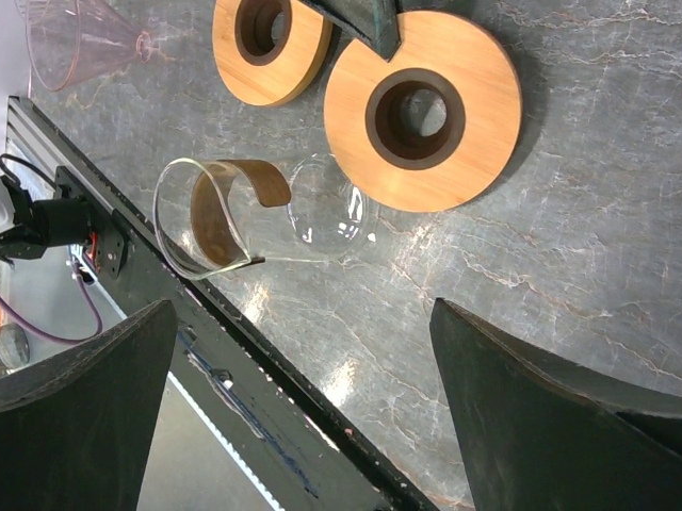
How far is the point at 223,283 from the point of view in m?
0.463

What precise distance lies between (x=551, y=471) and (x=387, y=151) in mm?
242

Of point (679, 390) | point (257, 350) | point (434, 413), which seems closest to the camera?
point (679, 390)

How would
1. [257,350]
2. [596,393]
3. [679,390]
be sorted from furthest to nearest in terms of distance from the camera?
[257,350], [679,390], [596,393]

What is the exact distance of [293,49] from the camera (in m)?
0.335

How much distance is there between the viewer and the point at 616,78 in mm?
248

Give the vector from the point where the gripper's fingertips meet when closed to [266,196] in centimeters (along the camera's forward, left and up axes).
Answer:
(12.6, 3.2, 5.4)

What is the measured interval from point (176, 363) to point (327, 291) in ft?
0.833

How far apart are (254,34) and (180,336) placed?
333mm

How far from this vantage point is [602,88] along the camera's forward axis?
9.95 inches

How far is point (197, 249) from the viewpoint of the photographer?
0.296 m

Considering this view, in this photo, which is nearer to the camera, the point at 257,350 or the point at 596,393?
the point at 596,393

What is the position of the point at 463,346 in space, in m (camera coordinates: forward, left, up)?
(0.124, -0.032, -0.024)

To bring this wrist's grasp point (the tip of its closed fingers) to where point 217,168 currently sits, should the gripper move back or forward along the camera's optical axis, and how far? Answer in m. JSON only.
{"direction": "forward", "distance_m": 0.114}

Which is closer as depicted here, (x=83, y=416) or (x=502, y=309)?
(x=83, y=416)

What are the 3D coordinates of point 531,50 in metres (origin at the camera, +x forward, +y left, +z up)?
(0.269, -0.108, 0.117)

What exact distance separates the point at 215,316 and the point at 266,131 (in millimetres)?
206

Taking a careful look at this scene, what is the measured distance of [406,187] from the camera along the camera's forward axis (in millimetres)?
304

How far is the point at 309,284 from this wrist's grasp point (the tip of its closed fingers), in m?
0.247

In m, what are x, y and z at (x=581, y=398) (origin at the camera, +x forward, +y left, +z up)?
(0.075, -0.038, -0.023)

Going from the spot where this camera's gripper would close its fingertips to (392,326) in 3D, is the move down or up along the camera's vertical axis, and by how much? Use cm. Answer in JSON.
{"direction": "down", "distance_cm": 3.6}

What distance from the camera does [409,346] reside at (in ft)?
1.135

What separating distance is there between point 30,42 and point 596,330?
77.1 centimetres

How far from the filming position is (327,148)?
362 millimetres

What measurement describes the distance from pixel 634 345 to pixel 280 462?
0.324 metres

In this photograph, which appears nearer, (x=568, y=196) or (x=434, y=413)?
(x=568, y=196)

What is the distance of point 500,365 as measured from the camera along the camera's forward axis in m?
0.100
